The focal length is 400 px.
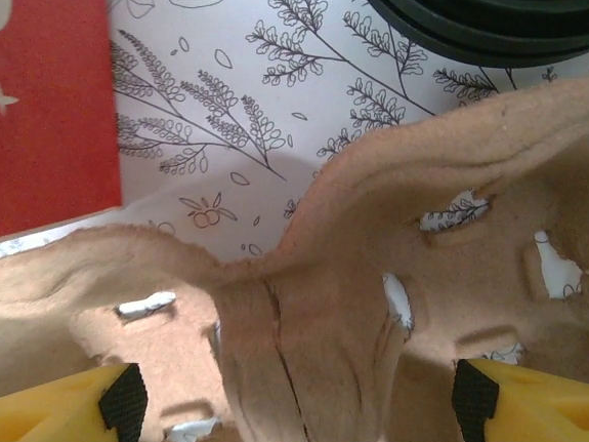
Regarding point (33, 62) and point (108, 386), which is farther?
point (33, 62)

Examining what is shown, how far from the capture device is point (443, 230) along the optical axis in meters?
0.124

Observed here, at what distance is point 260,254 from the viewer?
132 mm

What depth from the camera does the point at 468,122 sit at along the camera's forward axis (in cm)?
7.5

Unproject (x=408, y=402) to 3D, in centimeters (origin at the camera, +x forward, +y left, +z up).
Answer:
(12.4, -3.6, -5.7)

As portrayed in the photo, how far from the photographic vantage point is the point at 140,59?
0.127 metres

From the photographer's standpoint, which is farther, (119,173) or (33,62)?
(119,173)

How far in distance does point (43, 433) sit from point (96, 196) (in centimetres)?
7.8

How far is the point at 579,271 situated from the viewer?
12.2 centimetres

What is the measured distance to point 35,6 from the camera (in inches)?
3.95

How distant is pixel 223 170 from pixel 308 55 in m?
0.044

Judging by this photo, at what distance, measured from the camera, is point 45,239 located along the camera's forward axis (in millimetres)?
140

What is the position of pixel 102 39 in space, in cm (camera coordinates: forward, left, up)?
(12.3, 5.9, 5.6)

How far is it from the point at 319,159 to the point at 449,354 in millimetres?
76

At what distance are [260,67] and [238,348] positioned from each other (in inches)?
3.25

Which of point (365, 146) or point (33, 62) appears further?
point (33, 62)

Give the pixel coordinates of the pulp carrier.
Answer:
[353, 289]

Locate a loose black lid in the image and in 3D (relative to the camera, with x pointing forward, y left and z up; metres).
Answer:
[497, 23], at (0.090, -0.046, 0.045)

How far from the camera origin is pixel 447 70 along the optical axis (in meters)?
0.117
